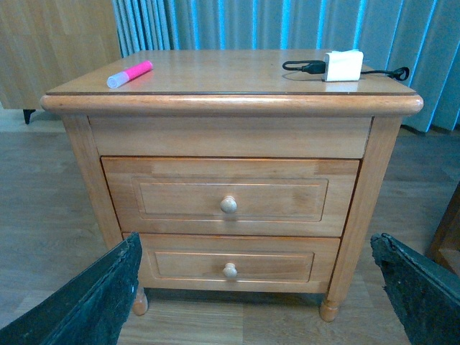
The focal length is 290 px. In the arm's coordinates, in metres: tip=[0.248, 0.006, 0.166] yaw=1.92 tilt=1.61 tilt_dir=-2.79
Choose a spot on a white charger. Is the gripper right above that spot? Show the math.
White charger: at (343, 65)
Going straight down, the gripper lands: below the image
Offset right in the image: about 0.145 m
Offset up in the image: about 0.334 m
Image right, in the arm's axes = (cos(yaw), sin(yaw)) = (cos(1.92), sin(1.92)) = (-0.342, 0.940)
Image up, in the arm's axes = (-sin(yaw), cos(yaw)) = (-0.940, -0.342)
Move = offset right * image right + offset up * image up = 0.145 * (-0.342, 0.940) + 0.334 * (-0.940, -0.342) = (-0.364, 0.022) m
New position = tip + move = (0.248, 0.006) + (-0.364, 0.022) = (-0.116, 0.028) m
Distance to move = sqrt((-0.364)^2 + 0.022^2) = 0.365 m
Lined up (within 0.02 m)? 0.365 >= 0.02, so no
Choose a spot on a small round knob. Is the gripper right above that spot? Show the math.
Small round knob: at (228, 205)
Going straight down, the gripper lands: below the image
Offset right in the image: about -0.017 m
Offset up in the image: about 0.279 m
Image right, in the arm's axes = (cos(yaw), sin(yaw)) = (cos(1.92), sin(1.92)) = (-0.342, 0.940)
Image up, in the arm's axes = (-sin(yaw), cos(yaw)) = (-0.940, -0.342)
Move = offset right * image right + offset up * image up = -0.017 * (-0.342, 0.940) + 0.279 * (-0.940, -0.342) = (-0.256, -0.111) m
New position = tip + move = (0.248, 0.006) + (-0.256, -0.111) = (-0.008, -0.105) m
Distance to move = sqrt((-0.256)^2 + (-0.111)^2) = 0.279 m
Lined up (within 0.02 m)? 0.279 >= 0.02, so no
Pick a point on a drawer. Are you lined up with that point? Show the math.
Drawer: at (180, 198)
Going straight down, the gripper lands: below the image
Offset right in the image: about -0.092 m
Offset up in the image: about 0.301 m
Image right, in the arm's axes = (cos(yaw), sin(yaw)) = (cos(1.92), sin(1.92)) = (-0.342, 0.940)
Image up, in the arm's axes = (-sin(yaw), cos(yaw)) = (-0.940, -0.342)
Move = offset right * image right + offset up * image up = -0.092 * (-0.342, 0.940) + 0.301 * (-0.940, -0.342) = (-0.251, -0.189) m
New position = tip + move = (0.248, 0.006) + (-0.251, -0.189) = (-0.003, -0.183) m
Distance to move = sqrt((-0.251)^2 + (-0.189)^2) = 0.314 m
Lined up (within 0.02 m)? 0.314 >= 0.02, so no
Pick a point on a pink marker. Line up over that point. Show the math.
Pink marker: at (131, 74)
Going straight down, the gripper lands: below the image
Offset right in the image: about -0.154 m
Offset up in the image: about 0.359 m
Image right, in the arm's axes = (cos(yaw), sin(yaw)) = (cos(1.92), sin(1.92)) = (-0.342, 0.940)
Image up, in the arm's axes = (-sin(yaw), cos(yaw)) = (-0.940, -0.342)
Move = offset right * image right + offset up * image up = -0.154 * (-0.342, 0.940) + 0.359 * (-0.940, -0.342) = (-0.285, -0.268) m
New position = tip + move = (0.248, 0.006) + (-0.285, -0.268) = (-0.037, -0.262) m
Distance to move = sqrt((-0.285)^2 + (-0.268)^2) = 0.391 m
Lined up before the move (within 0.02 m)? 0.391 >= 0.02, so no
